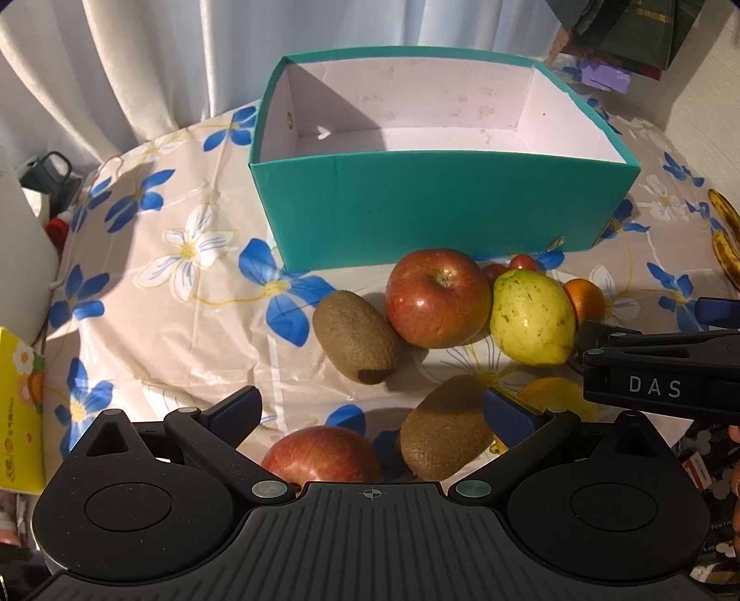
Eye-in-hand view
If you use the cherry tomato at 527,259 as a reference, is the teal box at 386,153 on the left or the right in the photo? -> Left.
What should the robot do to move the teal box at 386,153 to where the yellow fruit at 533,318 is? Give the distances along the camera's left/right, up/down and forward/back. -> Right 8.8 centimetres, down 9.3 centimetres and forward 1.1 centimetres.
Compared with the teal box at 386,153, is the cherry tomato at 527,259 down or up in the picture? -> Down.
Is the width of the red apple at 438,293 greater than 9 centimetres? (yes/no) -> No.
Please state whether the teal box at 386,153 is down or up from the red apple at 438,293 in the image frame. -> Up.
